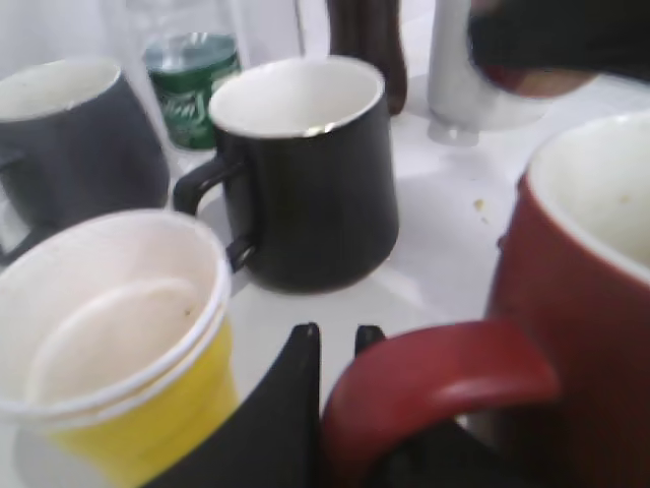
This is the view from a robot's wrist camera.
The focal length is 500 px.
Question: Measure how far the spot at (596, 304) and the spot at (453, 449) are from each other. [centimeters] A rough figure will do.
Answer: About 3 cm

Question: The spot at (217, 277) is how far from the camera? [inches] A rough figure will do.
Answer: About 5 in

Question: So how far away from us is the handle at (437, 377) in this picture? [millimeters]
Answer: About 69 mm

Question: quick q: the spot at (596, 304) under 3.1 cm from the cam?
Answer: No

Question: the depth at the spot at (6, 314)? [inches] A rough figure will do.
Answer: About 6 in

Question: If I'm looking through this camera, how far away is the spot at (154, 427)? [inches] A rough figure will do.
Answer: About 5 in

